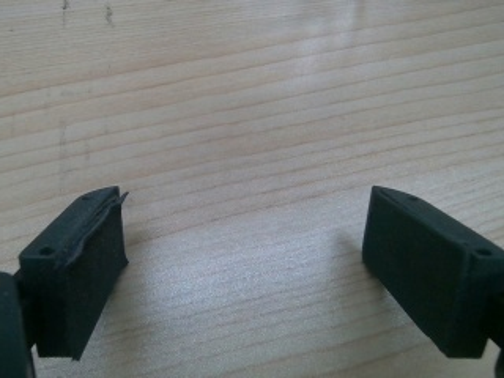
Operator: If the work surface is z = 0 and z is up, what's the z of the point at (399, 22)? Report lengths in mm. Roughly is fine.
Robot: 0
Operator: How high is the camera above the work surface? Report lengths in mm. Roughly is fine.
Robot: 108
